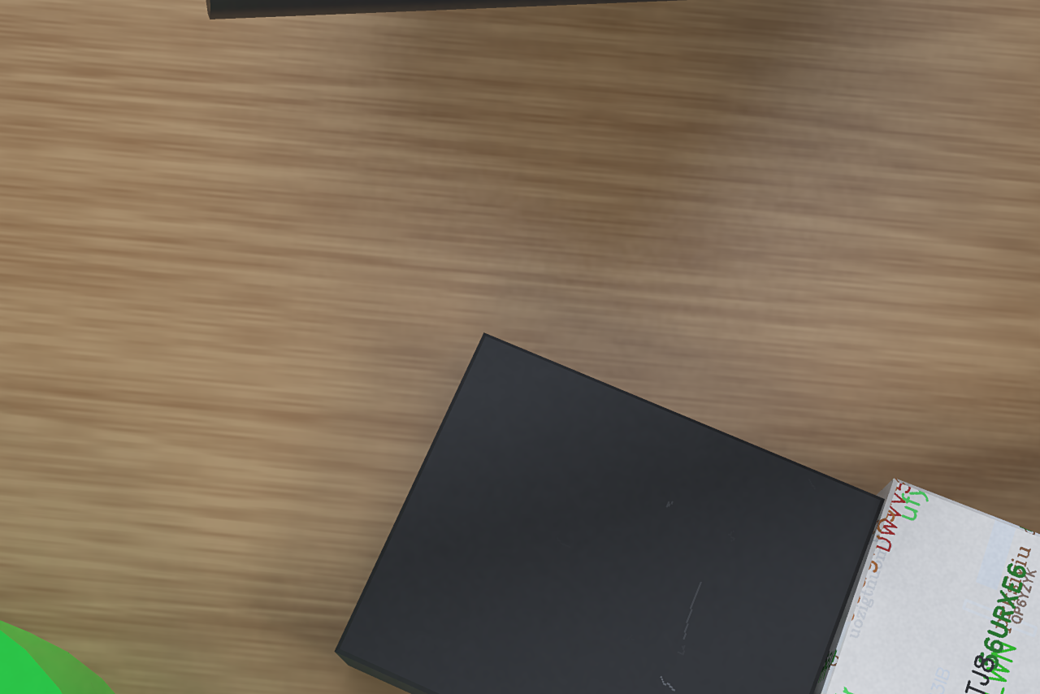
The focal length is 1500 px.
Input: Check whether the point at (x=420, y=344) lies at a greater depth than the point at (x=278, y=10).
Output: Yes
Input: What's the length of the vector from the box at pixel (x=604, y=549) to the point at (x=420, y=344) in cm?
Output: 6.6cm
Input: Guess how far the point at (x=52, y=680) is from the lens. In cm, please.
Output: 25.0cm
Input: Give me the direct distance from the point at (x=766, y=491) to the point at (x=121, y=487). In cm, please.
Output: 13.1cm
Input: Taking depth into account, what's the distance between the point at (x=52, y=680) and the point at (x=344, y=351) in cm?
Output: 9.6cm
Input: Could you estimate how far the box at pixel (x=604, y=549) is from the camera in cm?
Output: 27.9cm
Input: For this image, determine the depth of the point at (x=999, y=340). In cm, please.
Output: 31.8cm
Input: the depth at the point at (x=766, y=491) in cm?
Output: 28.2cm
